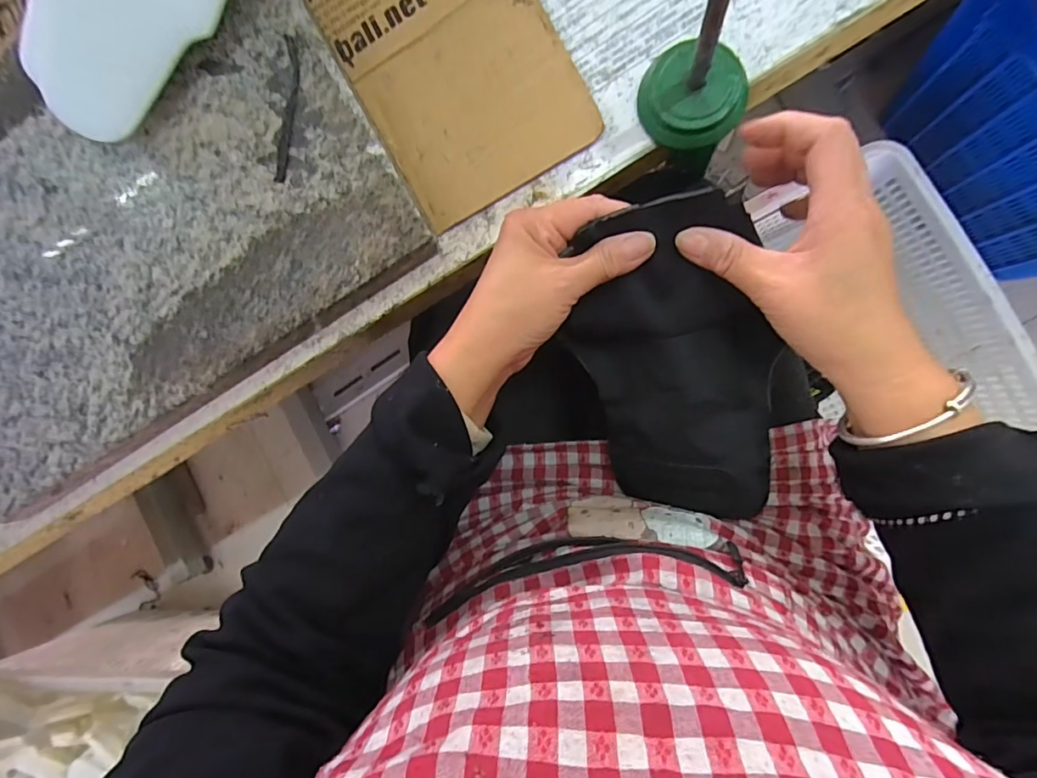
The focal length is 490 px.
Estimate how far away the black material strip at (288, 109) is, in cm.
32.2
